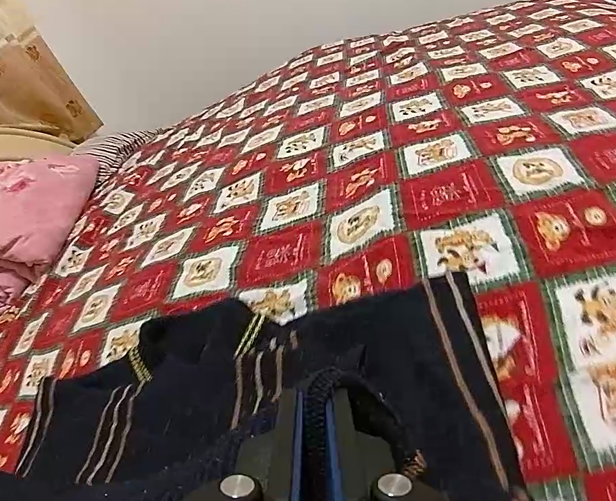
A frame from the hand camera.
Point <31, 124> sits 1.38 meters from the camera.
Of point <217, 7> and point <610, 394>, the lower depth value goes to point <610, 394>.
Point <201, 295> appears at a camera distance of 0.46 meters.
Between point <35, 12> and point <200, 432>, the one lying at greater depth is point <35, 12>.
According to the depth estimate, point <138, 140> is 1.36 meters from the camera.
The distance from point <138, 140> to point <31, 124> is 0.52 meters.
